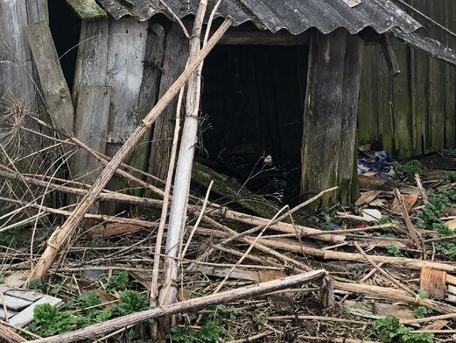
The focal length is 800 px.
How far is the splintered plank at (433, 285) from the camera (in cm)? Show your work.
Edges: (433, 267), (433, 299)
True size ≈ 21.6 cm
Size in the image = 299 - 267 = 32 px
Depth = focal length · true size / size in the image = 800 · 21.6 / 32 = 540.0 cm
